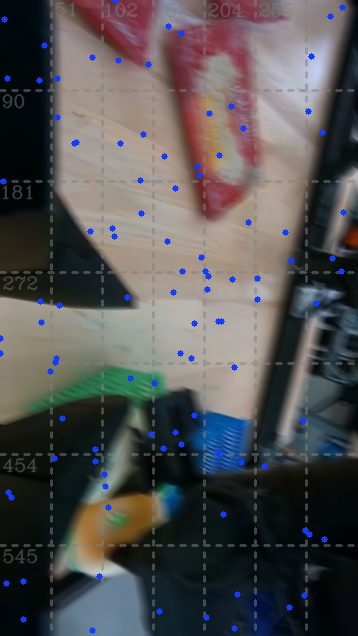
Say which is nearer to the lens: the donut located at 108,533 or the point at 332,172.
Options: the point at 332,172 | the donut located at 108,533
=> the donut located at 108,533
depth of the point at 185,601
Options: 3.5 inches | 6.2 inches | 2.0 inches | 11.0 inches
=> 6.2 inches
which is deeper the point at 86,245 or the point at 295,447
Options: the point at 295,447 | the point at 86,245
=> the point at 295,447
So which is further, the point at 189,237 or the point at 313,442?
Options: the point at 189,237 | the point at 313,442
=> the point at 313,442
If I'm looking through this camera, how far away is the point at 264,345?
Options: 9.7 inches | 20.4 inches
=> 20.4 inches
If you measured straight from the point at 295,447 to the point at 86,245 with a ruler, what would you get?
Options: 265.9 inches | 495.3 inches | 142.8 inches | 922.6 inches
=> 142.8 inches
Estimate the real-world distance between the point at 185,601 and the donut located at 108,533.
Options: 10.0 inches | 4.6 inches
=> 4.6 inches
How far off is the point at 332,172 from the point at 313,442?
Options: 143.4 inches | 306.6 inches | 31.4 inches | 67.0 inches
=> 143.4 inches
